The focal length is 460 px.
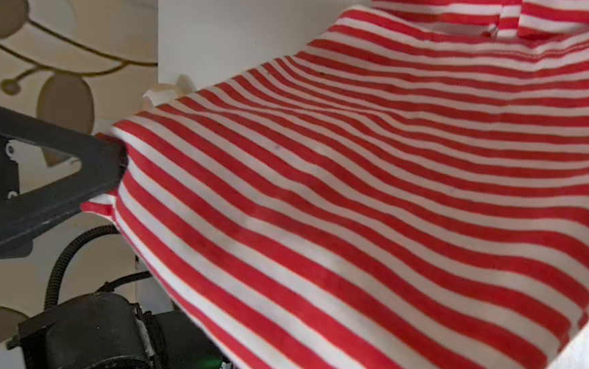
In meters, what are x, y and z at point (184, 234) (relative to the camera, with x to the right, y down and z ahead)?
(-0.033, 0.016, 0.168)

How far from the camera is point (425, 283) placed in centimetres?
11.0

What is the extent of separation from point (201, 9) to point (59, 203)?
1.165ft

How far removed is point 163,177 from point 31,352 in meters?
0.334

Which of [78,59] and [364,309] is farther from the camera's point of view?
[78,59]

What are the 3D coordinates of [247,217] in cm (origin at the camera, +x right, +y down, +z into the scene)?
(-1.3, 1.0, 15.8)

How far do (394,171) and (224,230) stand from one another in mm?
59

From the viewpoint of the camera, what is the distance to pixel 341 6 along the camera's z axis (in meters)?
0.327

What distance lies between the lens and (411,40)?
0.239 m

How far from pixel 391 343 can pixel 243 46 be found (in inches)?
15.55

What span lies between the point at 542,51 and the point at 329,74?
106mm

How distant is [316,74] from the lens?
0.800 ft

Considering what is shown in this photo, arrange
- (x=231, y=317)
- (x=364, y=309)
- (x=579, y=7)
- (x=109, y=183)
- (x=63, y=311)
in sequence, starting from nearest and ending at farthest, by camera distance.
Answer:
(x=364, y=309) < (x=231, y=317) < (x=579, y=7) < (x=109, y=183) < (x=63, y=311)

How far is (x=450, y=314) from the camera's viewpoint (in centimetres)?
9.9

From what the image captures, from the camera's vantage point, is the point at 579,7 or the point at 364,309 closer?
the point at 364,309

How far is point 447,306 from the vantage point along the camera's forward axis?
0.334 feet

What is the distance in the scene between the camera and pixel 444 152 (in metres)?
0.158

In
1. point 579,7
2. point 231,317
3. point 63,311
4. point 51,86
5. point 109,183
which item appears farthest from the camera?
point 51,86

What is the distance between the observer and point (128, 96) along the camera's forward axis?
735mm

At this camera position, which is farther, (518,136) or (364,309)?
(518,136)

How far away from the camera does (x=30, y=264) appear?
725mm

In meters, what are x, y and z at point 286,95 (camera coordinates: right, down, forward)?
(-0.001, -0.039, 0.227)

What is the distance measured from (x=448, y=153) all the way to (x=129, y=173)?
0.414ft
